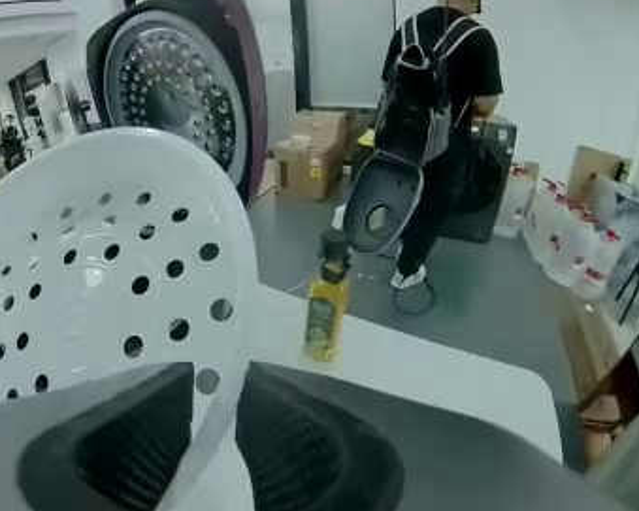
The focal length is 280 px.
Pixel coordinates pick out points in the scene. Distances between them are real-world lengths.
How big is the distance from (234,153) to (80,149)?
153mm

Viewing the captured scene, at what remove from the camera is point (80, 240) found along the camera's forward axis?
13.0 cm

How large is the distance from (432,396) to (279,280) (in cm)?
135.9

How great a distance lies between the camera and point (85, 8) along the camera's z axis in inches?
84.44

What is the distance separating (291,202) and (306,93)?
130.8 cm

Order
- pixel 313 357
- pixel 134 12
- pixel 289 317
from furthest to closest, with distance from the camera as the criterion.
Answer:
1. pixel 289 317
2. pixel 313 357
3. pixel 134 12

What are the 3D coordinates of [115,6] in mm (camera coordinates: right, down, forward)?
(-2391, -3314, 2225)

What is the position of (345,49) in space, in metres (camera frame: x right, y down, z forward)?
(0.389, -1.991, 2.506)

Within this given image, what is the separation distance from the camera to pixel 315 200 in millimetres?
2545

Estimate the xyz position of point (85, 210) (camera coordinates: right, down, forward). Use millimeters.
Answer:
(-143, -26, 136)

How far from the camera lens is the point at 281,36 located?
99.69 inches

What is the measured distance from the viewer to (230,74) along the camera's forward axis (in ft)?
0.659

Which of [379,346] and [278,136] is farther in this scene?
[278,136]

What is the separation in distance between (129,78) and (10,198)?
22.2 cm

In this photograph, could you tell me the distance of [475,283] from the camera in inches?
71.04

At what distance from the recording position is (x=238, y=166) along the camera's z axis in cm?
26.3

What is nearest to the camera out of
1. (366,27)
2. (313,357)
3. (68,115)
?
(313,357)

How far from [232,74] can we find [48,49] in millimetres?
5817

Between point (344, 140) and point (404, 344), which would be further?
point (344, 140)

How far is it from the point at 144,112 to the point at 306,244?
1.752 meters

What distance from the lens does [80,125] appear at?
275.7 cm

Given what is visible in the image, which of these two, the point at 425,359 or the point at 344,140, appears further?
the point at 344,140

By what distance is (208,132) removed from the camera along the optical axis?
0.261m
